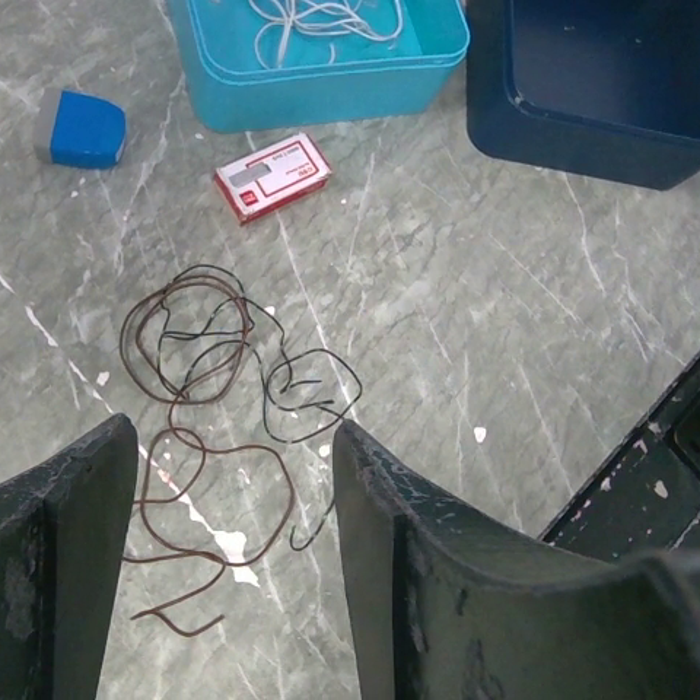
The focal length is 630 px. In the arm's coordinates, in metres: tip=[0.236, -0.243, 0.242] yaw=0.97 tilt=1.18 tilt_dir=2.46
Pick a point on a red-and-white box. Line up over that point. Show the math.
Red-and-white box: at (285, 171)
Where the gripper would land: (177, 493)
Gap right in the picture ≈ 0.060 m
Gap up in the picture ≈ 0.207 m
Picture right, in the arm's axes = (cos(yaw), sin(yaw)) = (cos(0.97), sin(0.97)) = (0.565, 0.825)
Picture up, in the arm's axes = (-sin(yaw), cos(yaw)) = (-0.825, 0.565)
Move = gap right * picture right + gap up * picture up = 0.060 * (0.565, 0.825) + 0.207 * (-0.825, 0.565) = (-0.137, 0.166) m
New position = tip + move = (0.236, -0.243) + (-0.137, 0.166) = (0.099, -0.077) m
Distance to move = sqrt((-0.137)^2 + 0.166^2) = 0.215 m
Already lined up (within 0.02 m)? 0.215 >= 0.02, so no
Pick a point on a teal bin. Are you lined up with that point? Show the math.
Teal bin: at (349, 79)
Where the gripper would land: (177, 493)
Gap right in the picture ≈ 0.095 m
Gap up in the picture ≈ 0.259 m
Picture right, in the arm's axes = (cos(yaw), sin(yaw)) = (cos(0.97), sin(0.97)) = (0.565, 0.825)
Picture up, in the arm's axes = (-sin(yaw), cos(yaw)) = (-0.825, 0.565)
Move = gap right * picture right + gap up * picture up = 0.095 * (0.565, 0.825) + 0.259 * (-0.825, 0.565) = (-0.160, 0.225) m
New position = tip + move = (0.236, -0.243) + (-0.160, 0.225) = (0.076, -0.018) m
Distance to move = sqrt((-0.160)^2 + 0.225^2) = 0.276 m
Lined up (within 0.02 m)? 0.276 >= 0.02, so no
